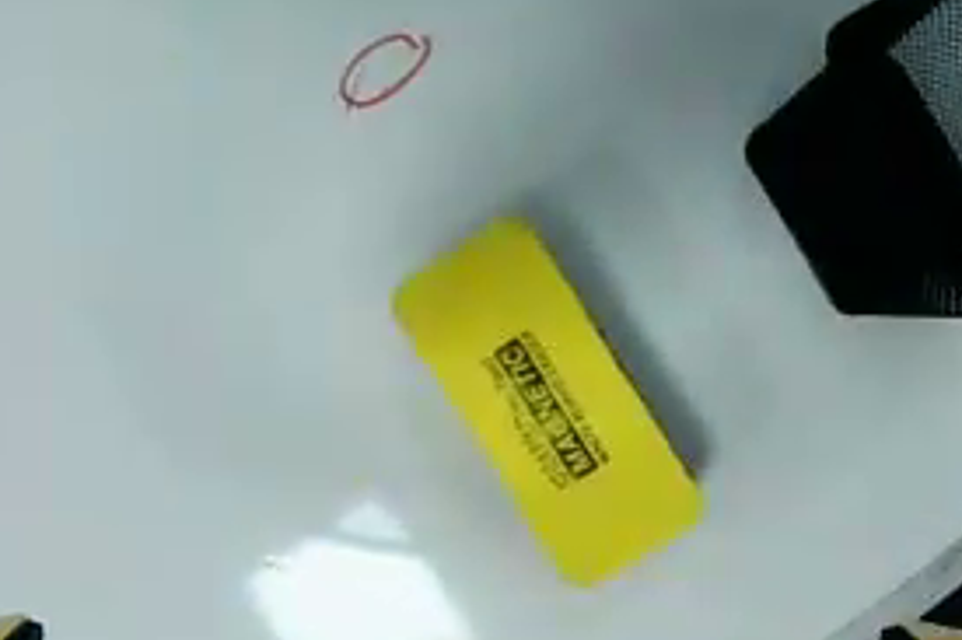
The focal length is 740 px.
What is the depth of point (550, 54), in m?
0.241
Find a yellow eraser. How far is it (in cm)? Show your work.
Location: (494, 320)
Edges: (451, 253), (644, 554)
Size in pixels = √((644 − 451)² + (554 − 253)²) = 358 px
Physical size ≈ 10.8 cm
Distance from the camera = focal length × physical size / size in pixels = 740 × 10.8 / 358 = 22.3 cm
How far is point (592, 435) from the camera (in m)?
0.212
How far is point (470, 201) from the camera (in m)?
0.243
